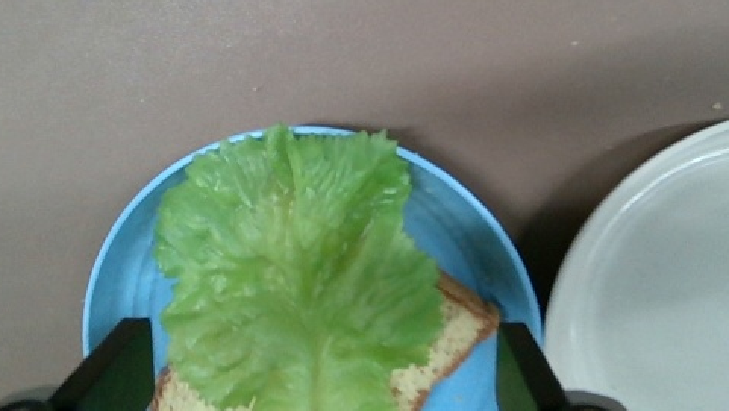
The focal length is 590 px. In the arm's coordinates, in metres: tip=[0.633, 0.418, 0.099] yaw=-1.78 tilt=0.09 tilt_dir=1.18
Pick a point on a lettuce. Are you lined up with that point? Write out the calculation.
Lettuce: pixel (306, 294)
Spot straight below the gripper: (355, 255)
Error right in the image ≈ -0.021 m
Error up in the image ≈ -0.019 m
Image right, in the arm's axes = (cos(yaw), sin(yaw)) = (cos(-1.78), sin(-1.78)) = (-0.208, -0.978)
Image up, in the arm's axes = (-sin(yaw), cos(yaw)) = (0.978, -0.208)
Move = error right × image right + error up × image up = -0.021 × (-0.208, -0.978) + (-0.019) × (0.978, -0.208) = (-0.014, 0.024) m
New position = tip + move = (0.633, 0.418) + (-0.014, 0.024) = (0.619, 0.442) m
Length of the move = √((-0.014)² + 0.024²) = 0.028 m
Lined up (within 0.02 m)? 0.028 ≥ 0.02, so no
